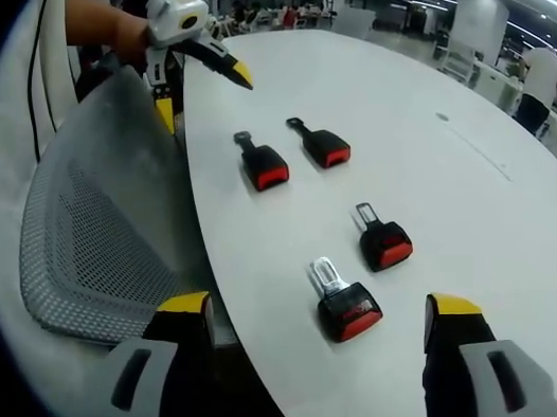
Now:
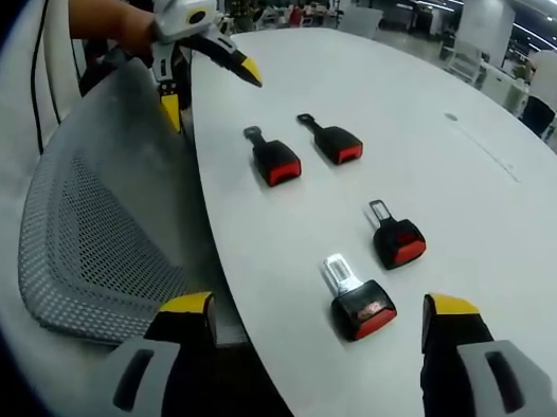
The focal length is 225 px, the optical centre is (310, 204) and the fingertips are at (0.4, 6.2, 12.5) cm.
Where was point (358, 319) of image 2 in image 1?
[344, 320]
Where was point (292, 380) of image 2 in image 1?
[282, 380]
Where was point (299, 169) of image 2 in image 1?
[286, 174]
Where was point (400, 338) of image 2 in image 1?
[389, 339]
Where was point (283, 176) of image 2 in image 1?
[271, 181]
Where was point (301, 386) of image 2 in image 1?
[290, 386]
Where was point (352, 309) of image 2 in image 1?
[337, 311]
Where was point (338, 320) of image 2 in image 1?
[324, 321]
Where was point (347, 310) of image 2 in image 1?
[333, 312]
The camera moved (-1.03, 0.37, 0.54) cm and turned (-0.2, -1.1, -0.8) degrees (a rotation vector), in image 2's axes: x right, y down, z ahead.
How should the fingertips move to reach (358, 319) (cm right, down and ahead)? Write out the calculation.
Same point in image 1: (344, 320)
Lens distortion: too large to triangulate
Depth: about 18.3 cm
Right of the camera: about 4.4 cm
Down from the camera: about 10.5 cm
Offset = (right, down, depth) - fingertips = (4.4, 10.5, 18.3) - (0.4, 6.2, 12.5) = (4.0, 4.3, 5.8) cm
Is that point where the fingertips would close? no
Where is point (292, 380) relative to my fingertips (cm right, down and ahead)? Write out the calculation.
Same point in image 1: (282, 380)
Lens distortion: too large to triangulate
Depth: about 16.0 cm
Right of the camera: about -1.6 cm
Down from the camera: about 16.3 cm
Offset = (right, down, depth) - fingertips = (-1.6, 16.3, 16.0) - (0.4, 6.2, 12.5) = (-2.0, 10.1, 3.5) cm
Is that point where the fingertips would close? no
